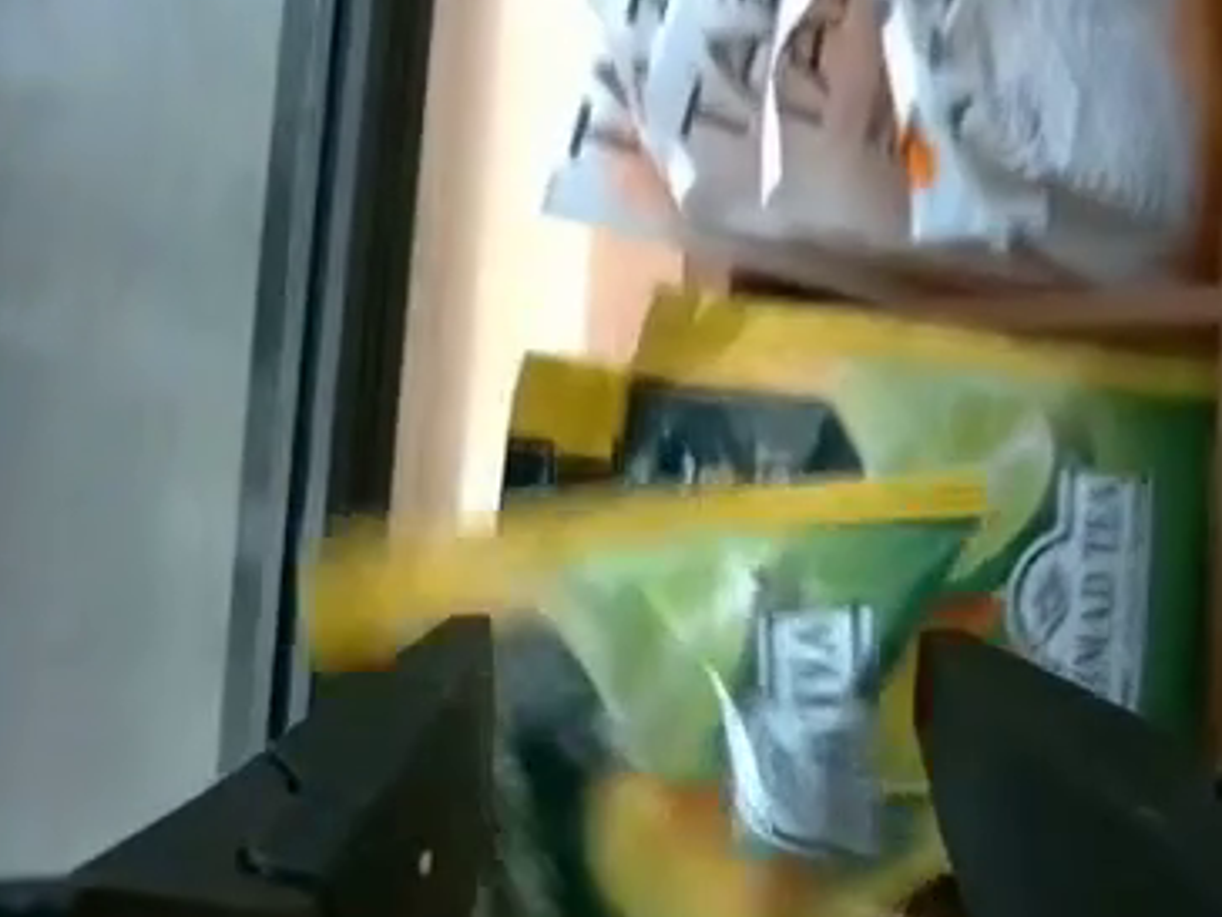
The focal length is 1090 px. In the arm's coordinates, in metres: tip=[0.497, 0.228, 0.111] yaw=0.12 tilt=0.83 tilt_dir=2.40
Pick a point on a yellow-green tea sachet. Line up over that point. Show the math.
Yellow-green tea sachet: pixel (884, 639)
Spot straight below the gripper: (813, 683)
Gap right in the image ≈ 0.006 m
Gap up in the image ≈ 0.005 m
Image right, in the arm's axes = (cos(yaw), sin(yaw)) = (cos(0.12), sin(0.12)) = (0.993, 0.120)
Image up, in the arm's axes = (-sin(yaw), cos(yaw)) = (-0.120, 0.993)
Move = gap right × image right + gap up × image up = 0.006 × (0.993, 0.120) + 0.005 × (-0.120, 0.993) = (0.005, 0.006) m
New position = tip + move = (0.497, 0.228) + (0.005, 0.006) = (0.502, 0.234) m
Length of the move = √(0.005² + 0.006²) = 0.008 m
Lined up before moving (within 0.02 m)? 0.008 < 0.02, so yes
